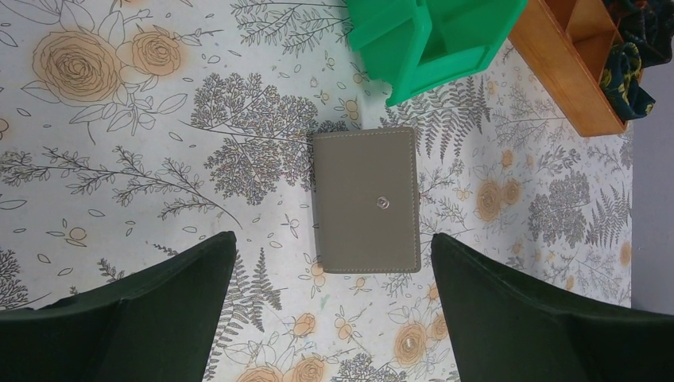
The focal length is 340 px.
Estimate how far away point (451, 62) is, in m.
0.278
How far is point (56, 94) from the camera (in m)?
0.184
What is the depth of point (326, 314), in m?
0.273
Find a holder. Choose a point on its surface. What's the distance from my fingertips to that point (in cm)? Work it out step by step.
Where the fingertips would meet: pixel (333, 237), depth ≈ 14.9 cm
Holder: pixel (366, 200), depth ≈ 24.7 cm
Forward = object depth − fingertip depth = 24.7 − 14.9 = 9.8 cm
Right of the fingertips ≈ 2.2 cm
Down from the fingertips ≈ -1.4 cm
Total distance = √(forward² + right² + down²) = √(9.8² + 2.2² + (-1.4)²) = 10.1 cm
